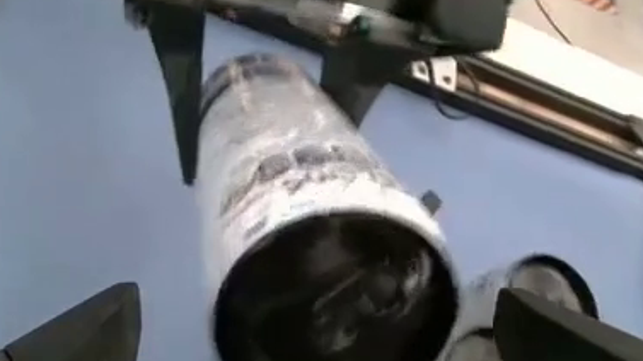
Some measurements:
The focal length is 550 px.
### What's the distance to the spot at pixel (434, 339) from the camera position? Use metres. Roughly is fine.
I'd say 0.12 m.

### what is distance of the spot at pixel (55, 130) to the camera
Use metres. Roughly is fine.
It's 0.44 m away.

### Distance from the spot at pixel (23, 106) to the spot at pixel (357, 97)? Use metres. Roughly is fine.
Roughly 0.33 m in a straight line.

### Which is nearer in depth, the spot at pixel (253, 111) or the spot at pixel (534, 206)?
The spot at pixel (253, 111).

